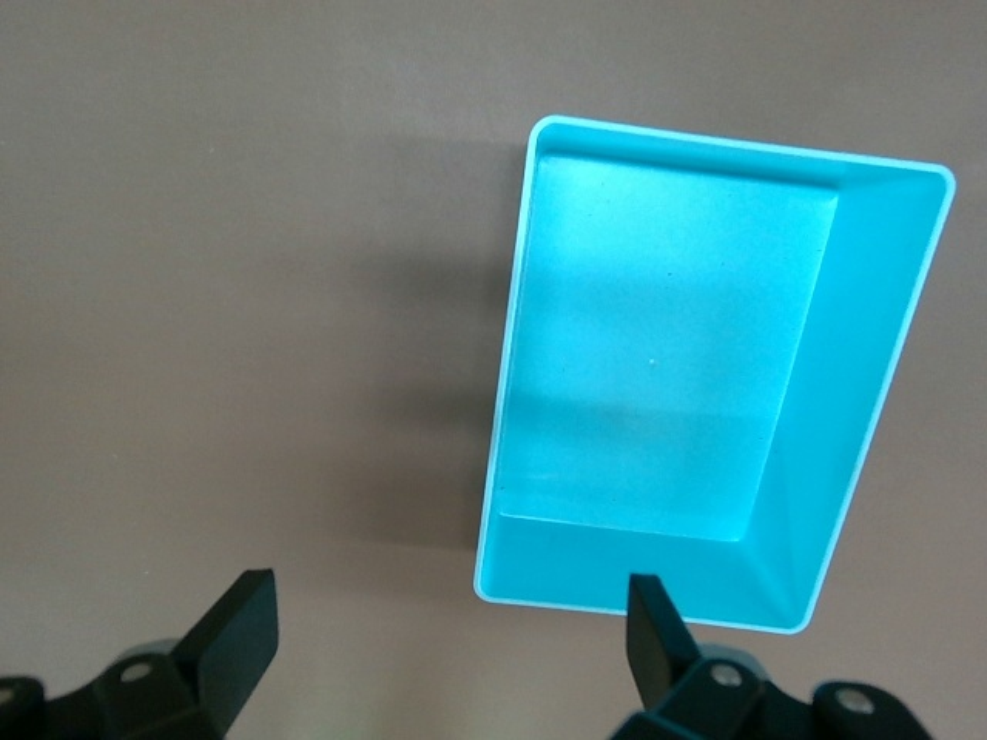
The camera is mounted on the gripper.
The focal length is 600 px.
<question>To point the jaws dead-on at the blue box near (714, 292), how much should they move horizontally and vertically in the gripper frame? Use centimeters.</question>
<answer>17.8 centimeters right, 8.7 centimeters up</answer>
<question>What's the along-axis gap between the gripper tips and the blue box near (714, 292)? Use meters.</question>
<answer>0.297 meters</answer>
